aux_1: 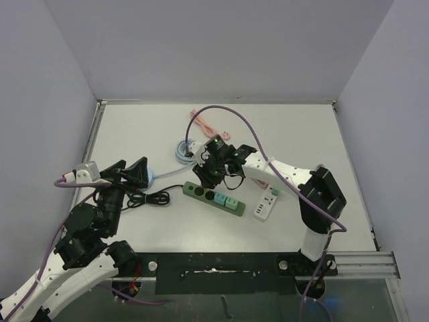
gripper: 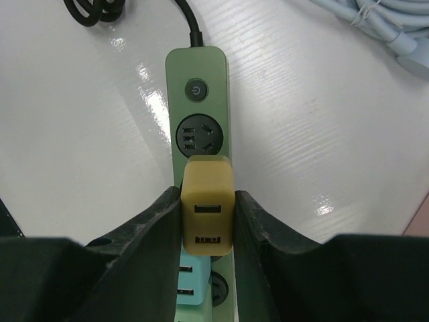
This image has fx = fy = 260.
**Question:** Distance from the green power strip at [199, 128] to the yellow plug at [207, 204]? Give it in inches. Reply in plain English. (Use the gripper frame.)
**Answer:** The direct distance between the yellow plug at [207, 204] and the green power strip at [199, 128] works out to 3.5 inches.

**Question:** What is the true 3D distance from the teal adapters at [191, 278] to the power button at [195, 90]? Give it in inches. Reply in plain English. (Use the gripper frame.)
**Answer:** The direct distance between the teal adapters at [191, 278] and the power button at [195, 90] works out to 5.2 inches.

